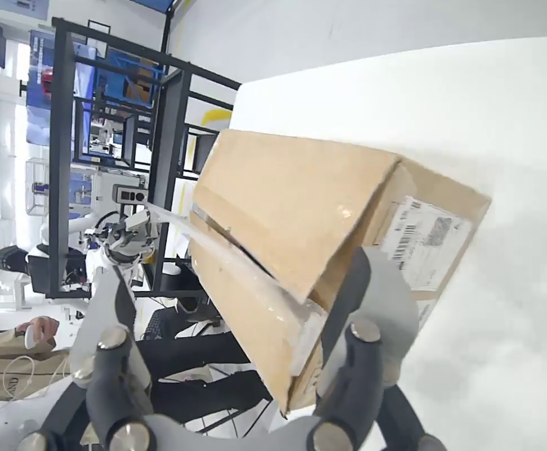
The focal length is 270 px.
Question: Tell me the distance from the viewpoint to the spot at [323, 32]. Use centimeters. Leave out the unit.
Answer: 146.5

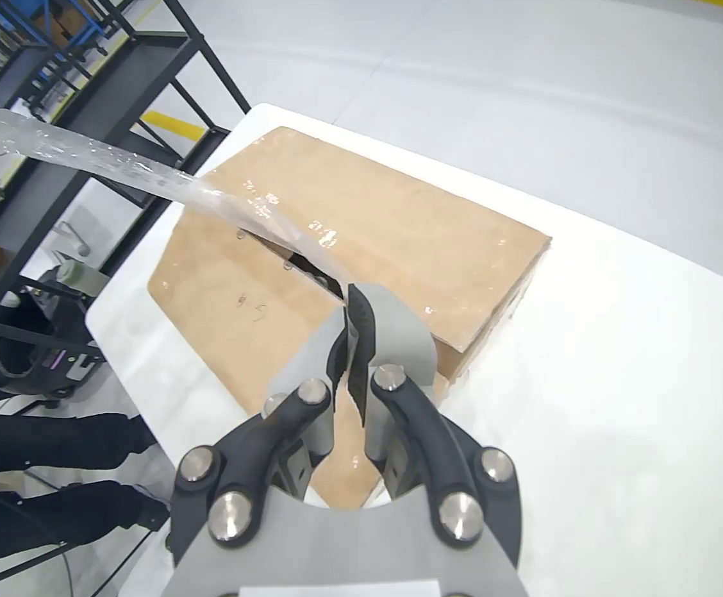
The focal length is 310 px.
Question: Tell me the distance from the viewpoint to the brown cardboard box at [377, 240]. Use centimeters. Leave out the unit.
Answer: 24.6

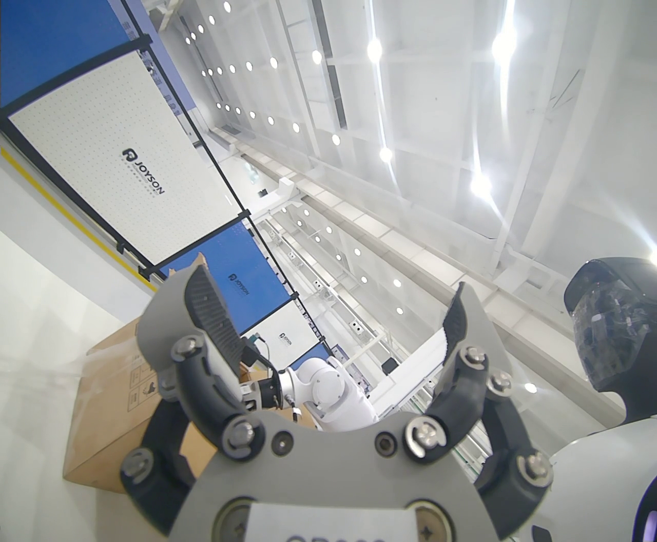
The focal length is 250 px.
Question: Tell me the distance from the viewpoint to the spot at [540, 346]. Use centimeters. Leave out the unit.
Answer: 427.1

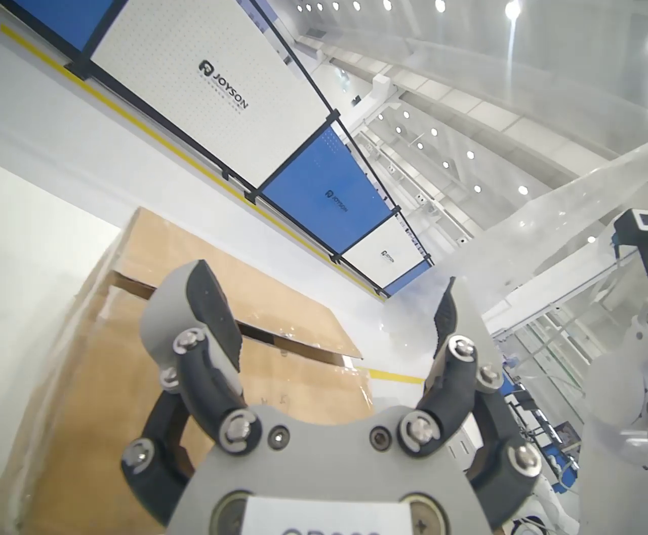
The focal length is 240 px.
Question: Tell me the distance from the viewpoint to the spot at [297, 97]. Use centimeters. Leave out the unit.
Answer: 195.3

